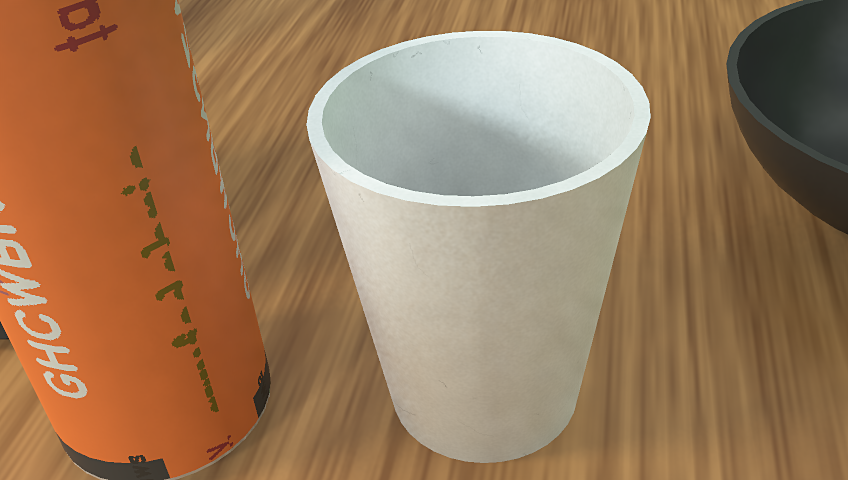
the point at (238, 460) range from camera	214 mm
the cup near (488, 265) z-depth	160 mm
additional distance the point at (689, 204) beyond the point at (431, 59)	81 mm
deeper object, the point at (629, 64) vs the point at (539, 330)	the point at (629, 64)
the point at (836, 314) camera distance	240 mm
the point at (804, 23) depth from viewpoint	299 mm
